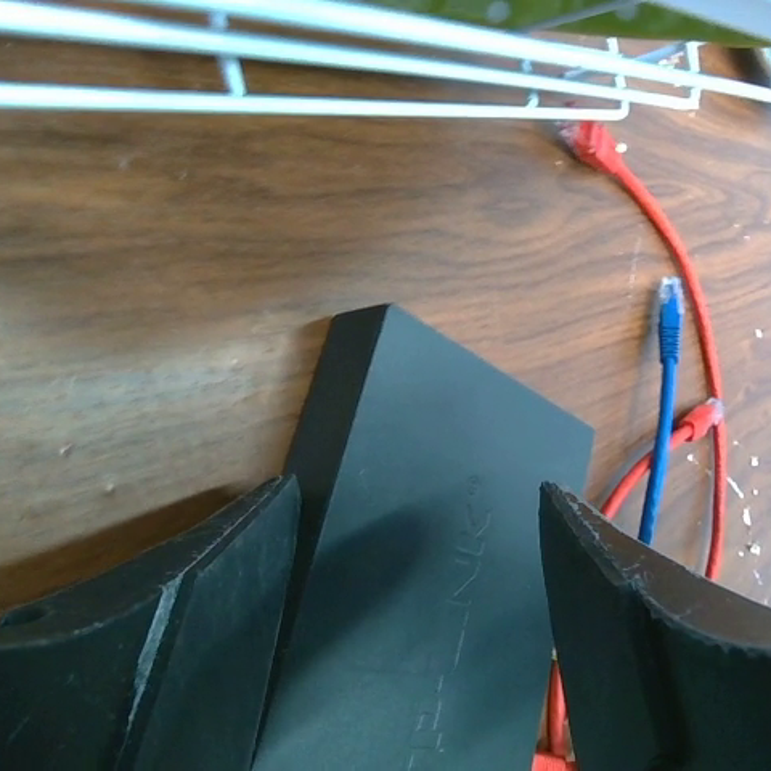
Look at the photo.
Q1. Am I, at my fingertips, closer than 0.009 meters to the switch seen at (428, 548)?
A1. nope

